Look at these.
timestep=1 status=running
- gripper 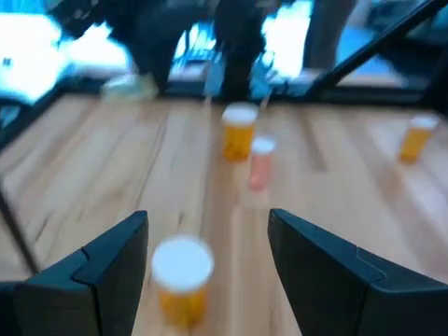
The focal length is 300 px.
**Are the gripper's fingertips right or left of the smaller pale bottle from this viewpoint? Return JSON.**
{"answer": "left"}

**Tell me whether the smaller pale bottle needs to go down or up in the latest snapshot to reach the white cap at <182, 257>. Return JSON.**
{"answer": "down"}

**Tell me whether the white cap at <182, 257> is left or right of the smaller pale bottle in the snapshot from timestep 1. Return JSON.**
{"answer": "left"}

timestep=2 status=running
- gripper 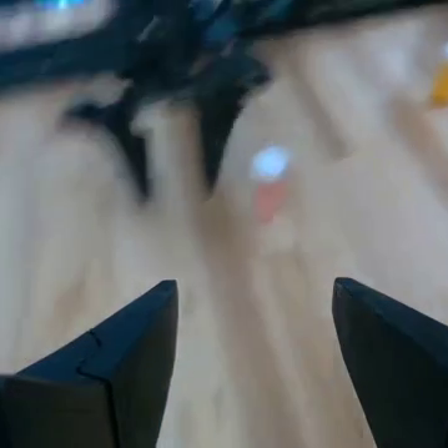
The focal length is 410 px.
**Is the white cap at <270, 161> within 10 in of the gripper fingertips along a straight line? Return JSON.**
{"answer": true}

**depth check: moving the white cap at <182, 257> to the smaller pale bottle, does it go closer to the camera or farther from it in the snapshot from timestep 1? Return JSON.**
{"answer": "farther"}

